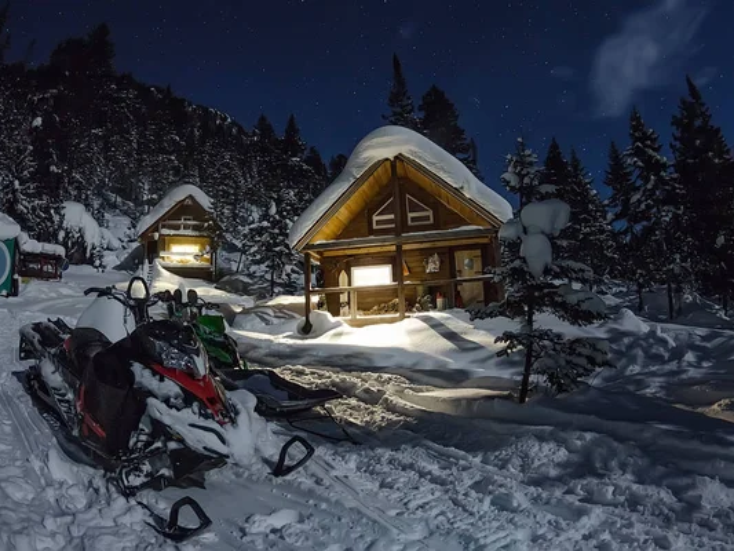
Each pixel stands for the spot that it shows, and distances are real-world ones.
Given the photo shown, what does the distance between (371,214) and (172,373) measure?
15.6 m

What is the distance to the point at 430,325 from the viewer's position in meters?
12.5

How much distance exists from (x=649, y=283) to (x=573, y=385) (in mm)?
34510

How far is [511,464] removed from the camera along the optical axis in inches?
157

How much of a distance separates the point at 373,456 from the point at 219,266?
138ft

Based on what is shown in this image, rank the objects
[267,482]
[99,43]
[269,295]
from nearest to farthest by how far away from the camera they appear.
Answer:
[267,482], [269,295], [99,43]

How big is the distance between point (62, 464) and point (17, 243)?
63.2 ft

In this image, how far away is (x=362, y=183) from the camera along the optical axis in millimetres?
16342

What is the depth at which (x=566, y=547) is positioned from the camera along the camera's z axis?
2.65 m

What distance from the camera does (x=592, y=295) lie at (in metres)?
5.63

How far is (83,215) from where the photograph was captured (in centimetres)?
3664

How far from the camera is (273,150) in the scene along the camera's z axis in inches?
2560

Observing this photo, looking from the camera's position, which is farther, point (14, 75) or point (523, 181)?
point (14, 75)

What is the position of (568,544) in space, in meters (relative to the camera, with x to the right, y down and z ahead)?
(1.17, 1.57, 2.68)

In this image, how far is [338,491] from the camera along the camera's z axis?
3425mm

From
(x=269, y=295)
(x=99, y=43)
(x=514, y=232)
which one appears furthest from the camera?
(x=99, y=43)

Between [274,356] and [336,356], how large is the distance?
65.4 inches

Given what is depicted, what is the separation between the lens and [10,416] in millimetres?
4586

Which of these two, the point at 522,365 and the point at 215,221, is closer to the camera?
the point at 522,365

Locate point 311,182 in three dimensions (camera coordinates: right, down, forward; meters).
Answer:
(-7.35, -12.39, 60.85)

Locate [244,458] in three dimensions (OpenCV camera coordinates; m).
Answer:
(-0.86, 1.28, 3.21)

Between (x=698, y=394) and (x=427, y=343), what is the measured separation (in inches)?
238

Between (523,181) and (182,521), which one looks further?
(523,181)
